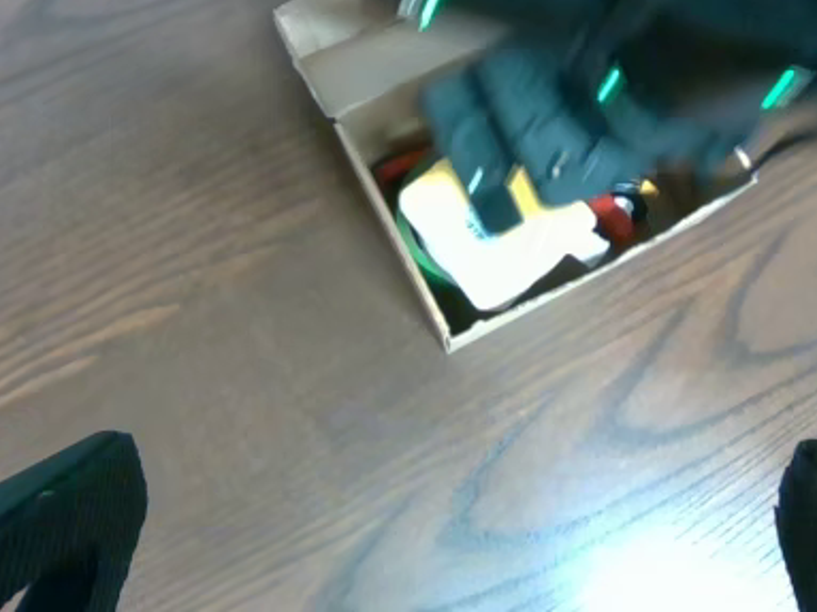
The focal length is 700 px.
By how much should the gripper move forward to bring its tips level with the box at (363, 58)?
Approx. 36.3 cm.
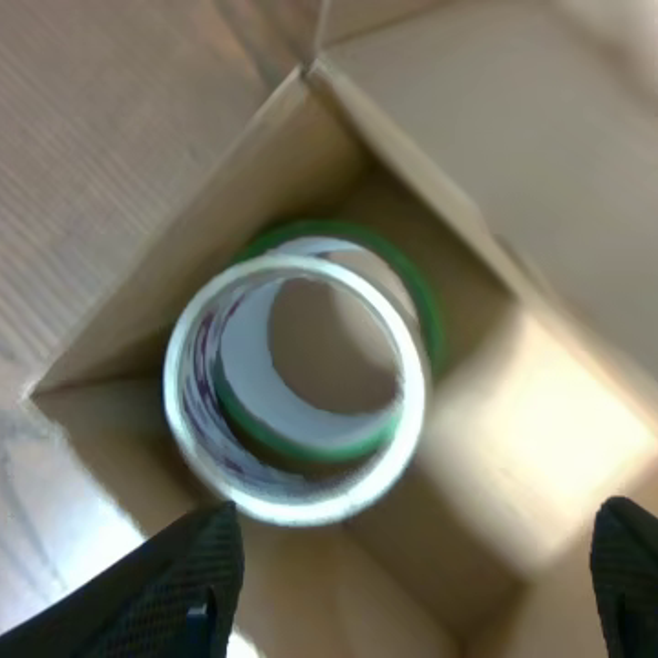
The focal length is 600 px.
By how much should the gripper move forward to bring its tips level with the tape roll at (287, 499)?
Approx. 8.7 cm.
